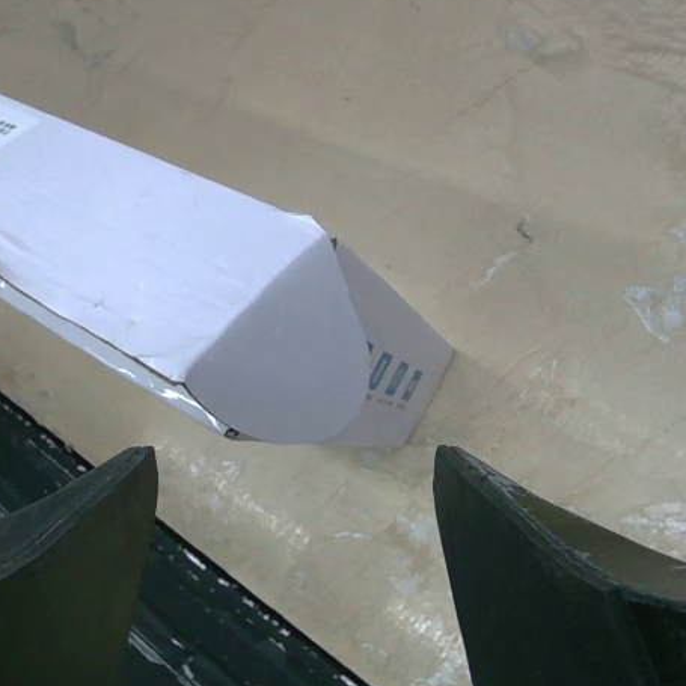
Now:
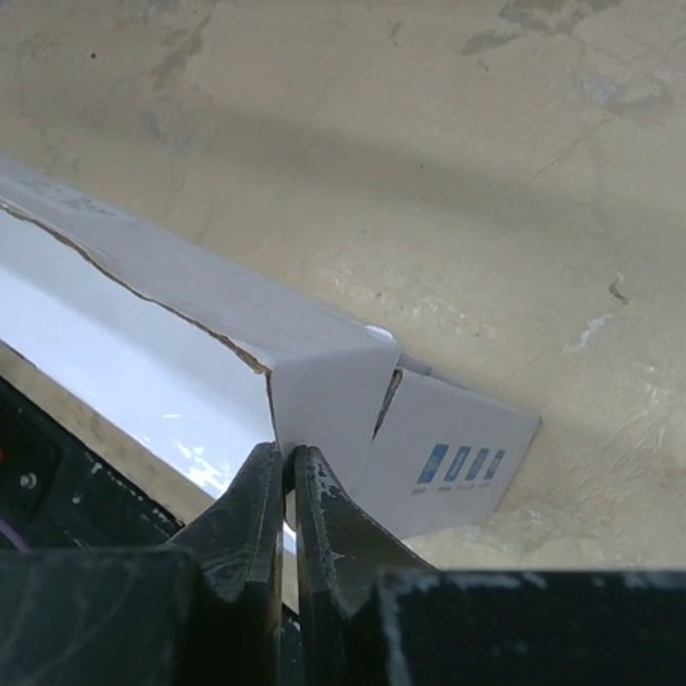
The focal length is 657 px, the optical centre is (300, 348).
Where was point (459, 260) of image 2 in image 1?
[376, 192]
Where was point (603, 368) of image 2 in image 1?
[505, 303]
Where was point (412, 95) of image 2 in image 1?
[343, 29]
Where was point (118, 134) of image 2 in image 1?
[32, 43]
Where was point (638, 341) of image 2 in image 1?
[539, 278]
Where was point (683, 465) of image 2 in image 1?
[571, 395]
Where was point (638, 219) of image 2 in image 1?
[548, 164]
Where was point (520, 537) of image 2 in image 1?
[414, 463]
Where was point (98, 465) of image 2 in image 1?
out of view
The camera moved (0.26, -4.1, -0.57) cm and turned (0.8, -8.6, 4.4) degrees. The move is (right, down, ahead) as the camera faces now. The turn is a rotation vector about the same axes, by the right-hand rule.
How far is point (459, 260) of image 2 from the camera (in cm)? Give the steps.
Same point in image 1: (376, 192)
Lens distortion: small
With the camera's turn undone = (376, 192) rotated by (-0.8, 8.6, -4.4) degrees = (466, 188)
Parallax in y = 188 − 260 = -72 px
Pixels from centre = 188 − 348 = -160 px
Depth = (focal length × move down − pixels from centre × move ahead) / parallax = (657 × (-4.1) − (-160) × (-0.57)) / (-72) = (-2693.7 − 91.2) / (-72) = -2784.9 / (-72) = 38.7 cm
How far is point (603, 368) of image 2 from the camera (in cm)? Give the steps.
Same point in image 1: (505, 303)
Lens distortion: small
With the camera's turn undone = (505, 303) rotated by (-0.8, 8.6, -4.4) degrees = (615, 289)
Parallax in y = 289 − 368 = -79 px
Pixels from centre = 289 − 348 = -59 px
Depth = (focal length × move down − pixels from centre × move ahead) / parallax = (657 × (-4.1) − (-59) × (-0.57)) / (-79) = (-2693.7 − 33.63) / (-79) = -2727.33 / (-79) = 34.5 cm
